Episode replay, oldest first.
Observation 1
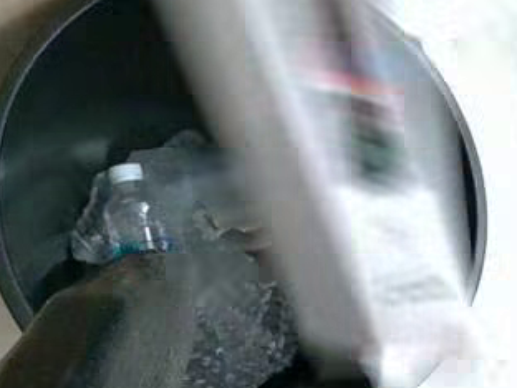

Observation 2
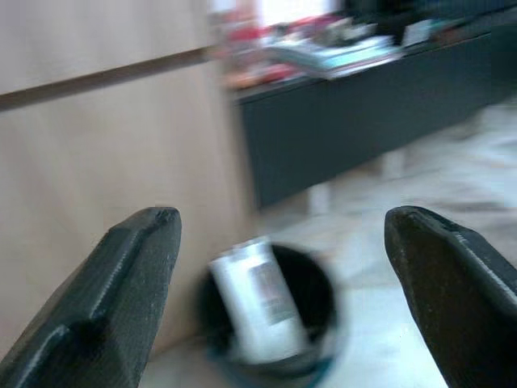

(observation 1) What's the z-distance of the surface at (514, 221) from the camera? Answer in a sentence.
The camera is separated from the surface at (514, 221) by 73.8 cm.

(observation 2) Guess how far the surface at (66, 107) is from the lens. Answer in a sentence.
Measured from the camera, the surface at (66, 107) is 46.3 cm away.

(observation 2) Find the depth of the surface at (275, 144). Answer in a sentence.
From where the picture was taken, the surface at (275, 144) is about 88.3 cm away.

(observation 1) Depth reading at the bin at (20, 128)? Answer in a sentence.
The bin at (20, 128) lies at roughly 39.3 cm from the camera.

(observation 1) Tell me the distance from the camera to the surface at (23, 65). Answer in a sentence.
The distance between the lens and the surface at (23, 65) is 36.5 cm.

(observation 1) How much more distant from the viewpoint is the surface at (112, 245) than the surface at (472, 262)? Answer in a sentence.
The range offset of the surface at (112, 245) beyond the surface at (472, 262) is 15.3 cm.

